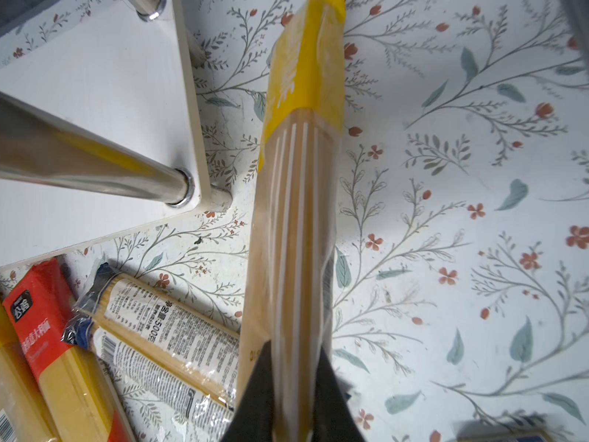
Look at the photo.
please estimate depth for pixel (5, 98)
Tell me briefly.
Pixel (5, 98) sits about 3.7 in away.
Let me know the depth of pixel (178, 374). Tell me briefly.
It's about 9.2 in away.
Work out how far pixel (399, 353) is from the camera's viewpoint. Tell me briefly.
Roughly 8.3 in from the viewpoint.
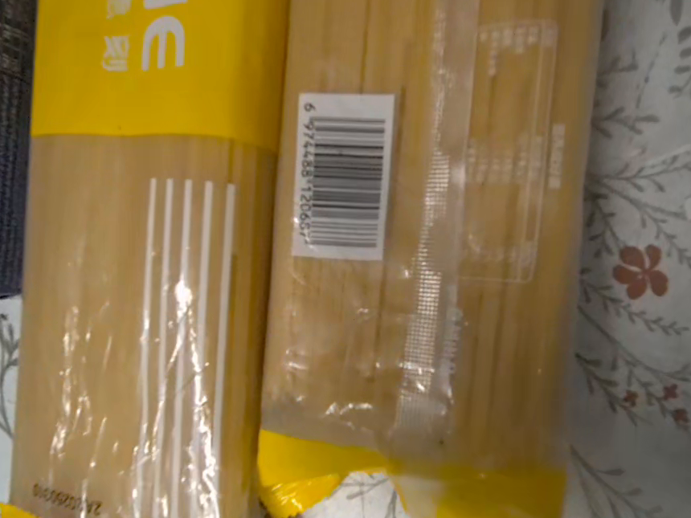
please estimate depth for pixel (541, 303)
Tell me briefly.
Pixel (541, 303) sits about 4.7 in away.
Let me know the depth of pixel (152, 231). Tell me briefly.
It's about 5.9 in away.
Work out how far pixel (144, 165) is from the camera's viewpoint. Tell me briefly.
Roughly 6.0 in from the viewpoint.
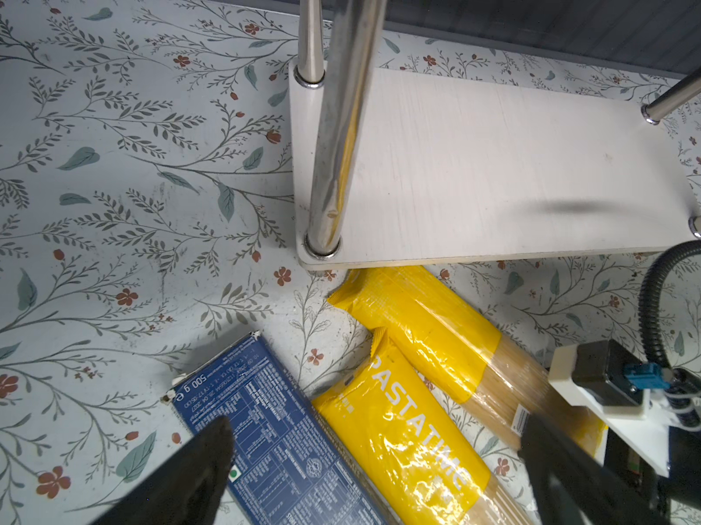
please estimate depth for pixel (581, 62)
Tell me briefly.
Pixel (581, 62) sits about 19.5 in away.
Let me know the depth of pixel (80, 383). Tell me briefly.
It's about 9.9 in away.
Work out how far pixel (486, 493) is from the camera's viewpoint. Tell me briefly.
Roughly 9.5 in from the viewpoint.
